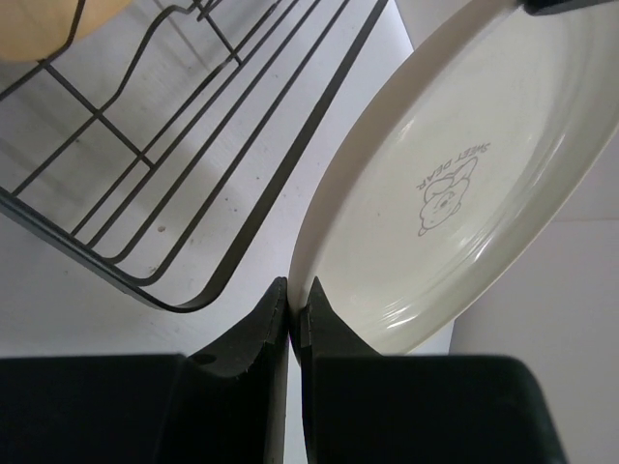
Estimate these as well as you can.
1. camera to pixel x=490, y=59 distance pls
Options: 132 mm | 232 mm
132 mm
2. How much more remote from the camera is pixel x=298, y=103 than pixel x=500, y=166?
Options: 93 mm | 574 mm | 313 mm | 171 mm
171 mm
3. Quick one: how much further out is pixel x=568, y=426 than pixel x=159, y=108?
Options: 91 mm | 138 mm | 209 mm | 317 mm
317 mm
